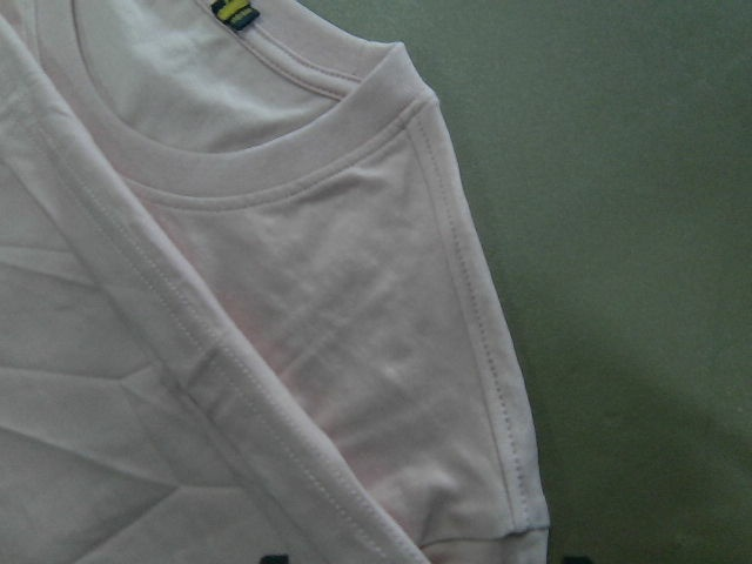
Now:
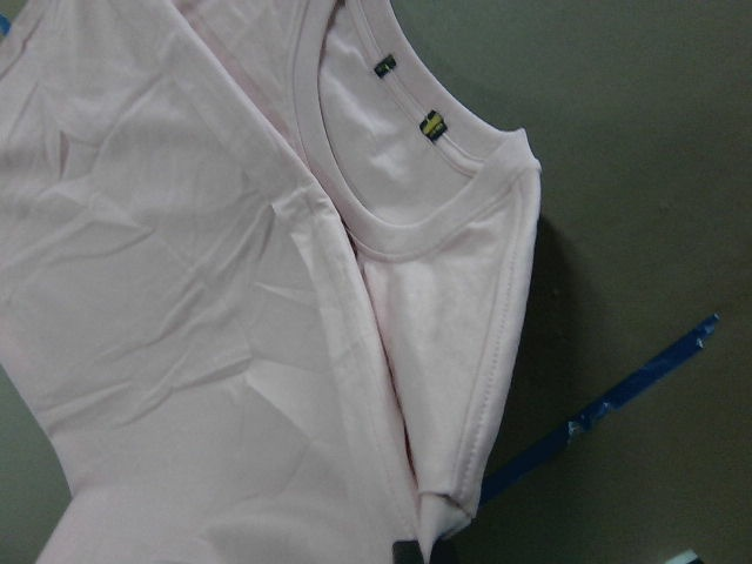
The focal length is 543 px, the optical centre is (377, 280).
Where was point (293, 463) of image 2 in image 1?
out of view
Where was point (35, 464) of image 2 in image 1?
out of view
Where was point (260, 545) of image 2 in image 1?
out of view
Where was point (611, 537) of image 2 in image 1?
out of view
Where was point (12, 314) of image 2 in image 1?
out of view
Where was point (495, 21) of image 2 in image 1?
out of view
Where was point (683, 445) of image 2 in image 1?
out of view
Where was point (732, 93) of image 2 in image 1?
out of view
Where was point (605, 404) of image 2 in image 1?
out of view
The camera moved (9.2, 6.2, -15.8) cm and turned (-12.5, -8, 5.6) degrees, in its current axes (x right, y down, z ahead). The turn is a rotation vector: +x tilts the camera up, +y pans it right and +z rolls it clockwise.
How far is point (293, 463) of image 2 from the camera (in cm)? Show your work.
Same point in image 1: out of view, so can't triangulate
Depth by eye: about 32.3 cm
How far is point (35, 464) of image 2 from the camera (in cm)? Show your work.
Same point in image 1: out of view, so can't triangulate
Depth by eye: about 40.8 cm
